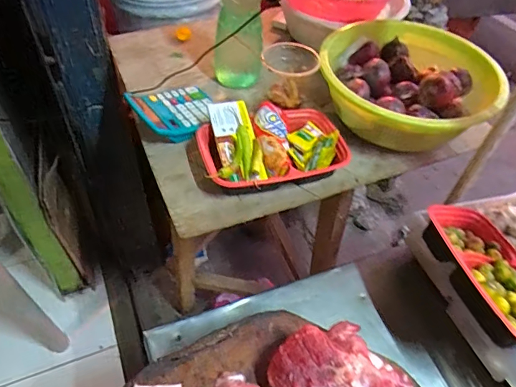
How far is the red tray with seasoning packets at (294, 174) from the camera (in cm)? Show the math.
Edge pixels: (202, 163), (344, 138)
Actual span ≈ 22.2 cm
Apparent span = √((344 - 202)² + (163 - 138)²) = 144 px
Focal length ≈ 420 px
Depth = focal length × actual span / apparent span = 420 × 22.2 / 144 = 64.8 cm
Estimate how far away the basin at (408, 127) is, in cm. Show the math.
Edge pixels: (326, 83), (509, 83)
Actual span ≈ 31.8 cm
Apparent span = 509 - 326 = 183 px
Depth = focal length × actual span / apparent span = 420 × 31.8 / 183 = 73.0 cm
